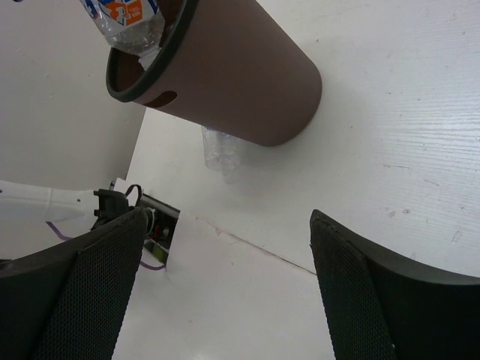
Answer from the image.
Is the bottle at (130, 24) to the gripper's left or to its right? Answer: I'd say left.
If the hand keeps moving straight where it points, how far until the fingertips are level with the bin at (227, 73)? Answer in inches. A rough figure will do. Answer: Roughly 8 inches.
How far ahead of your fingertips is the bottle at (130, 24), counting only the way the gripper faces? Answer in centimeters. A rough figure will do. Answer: 25 centimeters from the fingertips.
